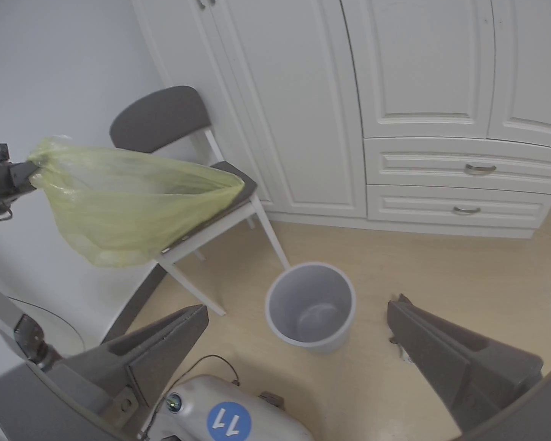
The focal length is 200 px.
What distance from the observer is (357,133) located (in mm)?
564

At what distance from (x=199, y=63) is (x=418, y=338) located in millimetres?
896

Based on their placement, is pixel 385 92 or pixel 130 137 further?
pixel 130 137

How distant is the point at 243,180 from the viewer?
59.7 centimetres

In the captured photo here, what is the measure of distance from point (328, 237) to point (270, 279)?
1.085ft

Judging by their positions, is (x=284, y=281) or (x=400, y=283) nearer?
(x=284, y=281)

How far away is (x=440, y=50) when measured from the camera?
28.4 centimetres

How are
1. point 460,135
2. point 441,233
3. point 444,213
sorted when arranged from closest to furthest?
point 460,135
point 444,213
point 441,233

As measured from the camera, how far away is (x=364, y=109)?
49.7 centimetres

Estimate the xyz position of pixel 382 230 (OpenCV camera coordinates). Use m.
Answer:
(0.483, 0.048, 0.819)

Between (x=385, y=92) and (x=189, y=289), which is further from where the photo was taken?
(x=189, y=289)

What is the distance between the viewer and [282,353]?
0.599 metres

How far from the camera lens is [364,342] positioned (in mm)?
535

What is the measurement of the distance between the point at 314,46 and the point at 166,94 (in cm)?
56.0

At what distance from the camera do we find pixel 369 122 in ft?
1.708

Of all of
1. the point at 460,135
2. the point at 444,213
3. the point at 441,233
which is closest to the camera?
the point at 460,135

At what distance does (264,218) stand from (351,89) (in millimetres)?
481

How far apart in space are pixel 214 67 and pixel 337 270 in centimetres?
79.1

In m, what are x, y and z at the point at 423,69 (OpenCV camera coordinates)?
(0.377, -0.392, 0.341)

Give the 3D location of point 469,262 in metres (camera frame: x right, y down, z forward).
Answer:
(0.743, 0.179, 0.547)

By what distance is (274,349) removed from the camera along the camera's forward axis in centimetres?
61.4

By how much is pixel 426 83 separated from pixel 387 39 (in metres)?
0.155

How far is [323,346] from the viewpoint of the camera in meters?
0.432
